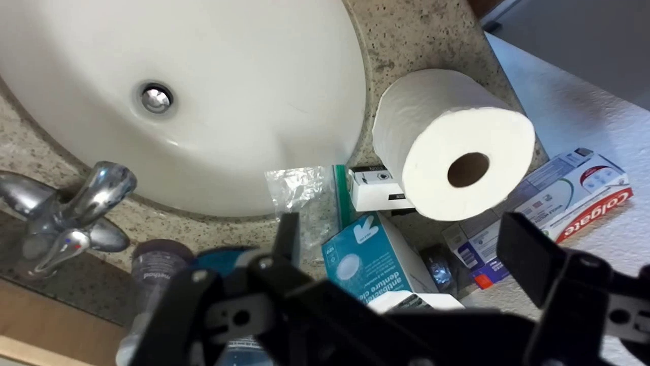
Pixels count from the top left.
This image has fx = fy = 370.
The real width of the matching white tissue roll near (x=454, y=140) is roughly 6.7in.
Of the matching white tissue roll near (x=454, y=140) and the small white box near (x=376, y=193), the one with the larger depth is the small white box.
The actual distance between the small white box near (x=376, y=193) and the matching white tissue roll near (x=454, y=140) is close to 5.5in.
